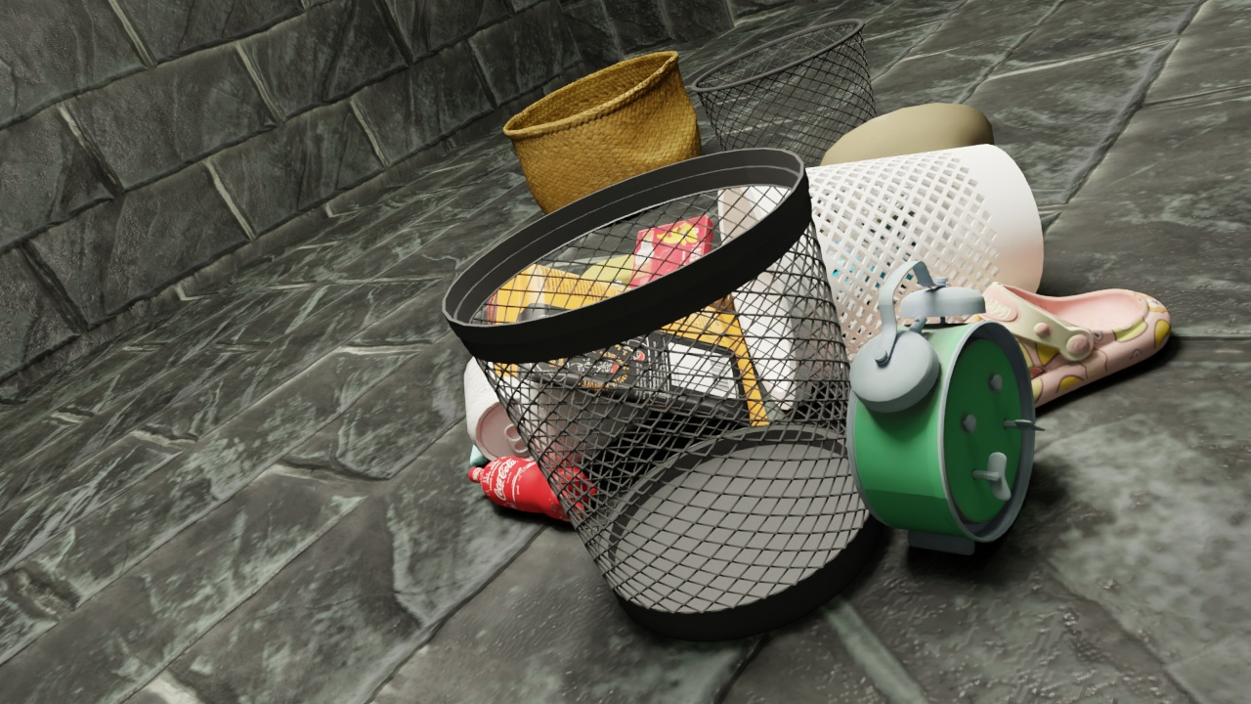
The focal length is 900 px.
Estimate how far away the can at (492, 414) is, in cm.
84.3
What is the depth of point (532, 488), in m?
0.710
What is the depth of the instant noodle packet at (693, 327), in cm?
73.2
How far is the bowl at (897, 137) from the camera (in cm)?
80.1
